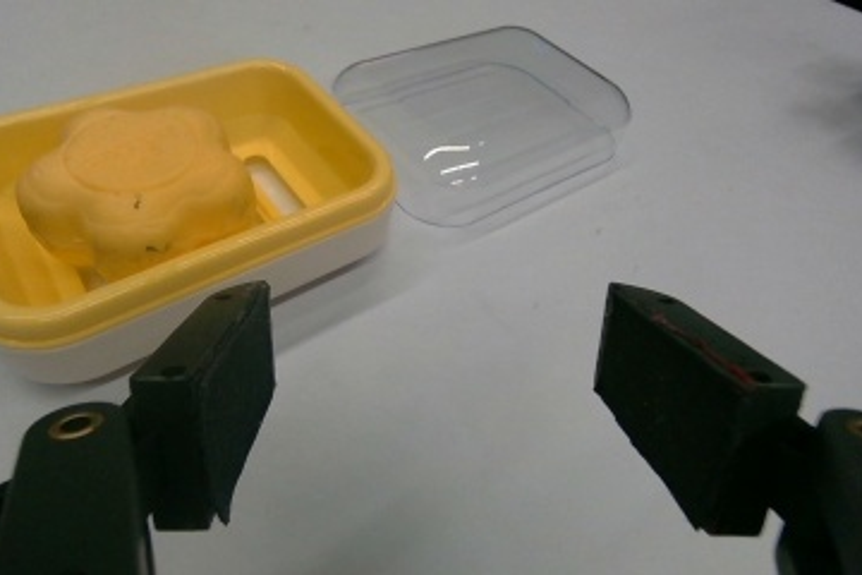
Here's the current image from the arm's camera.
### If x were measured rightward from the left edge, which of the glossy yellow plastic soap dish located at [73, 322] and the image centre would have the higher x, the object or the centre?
the centre

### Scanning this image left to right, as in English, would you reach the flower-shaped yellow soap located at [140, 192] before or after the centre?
before

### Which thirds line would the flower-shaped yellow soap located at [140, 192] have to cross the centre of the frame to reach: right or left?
right

